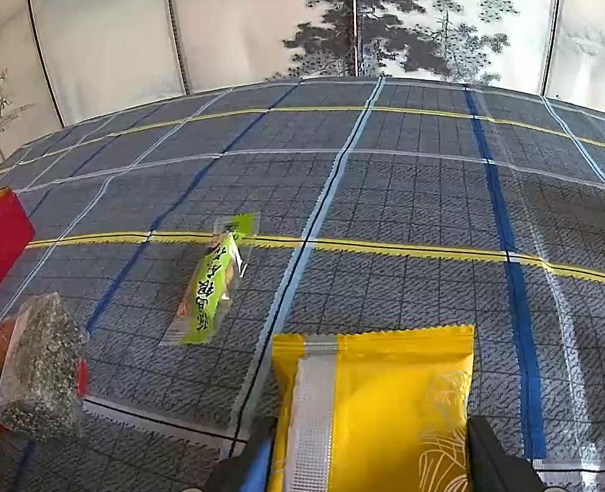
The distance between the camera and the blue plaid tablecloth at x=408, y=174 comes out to twenty-four centimetres.
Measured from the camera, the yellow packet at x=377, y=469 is eight centimetres away.
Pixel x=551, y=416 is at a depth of ten centimetres.
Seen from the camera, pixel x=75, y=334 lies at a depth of fifteen centimetres.
